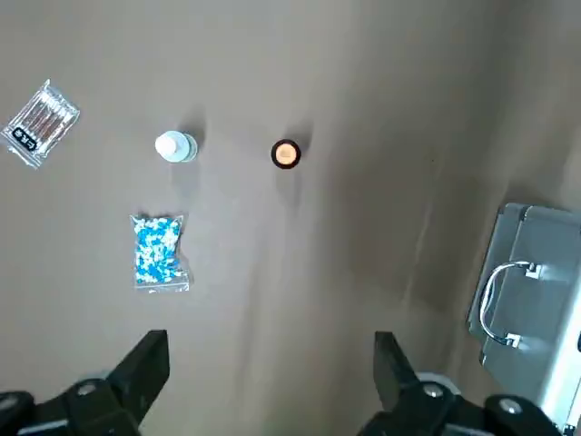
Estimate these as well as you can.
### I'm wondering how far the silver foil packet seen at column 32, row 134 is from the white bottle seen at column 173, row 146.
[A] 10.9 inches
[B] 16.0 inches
A

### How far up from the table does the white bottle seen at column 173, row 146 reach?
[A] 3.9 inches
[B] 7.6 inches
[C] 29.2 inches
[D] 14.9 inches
A

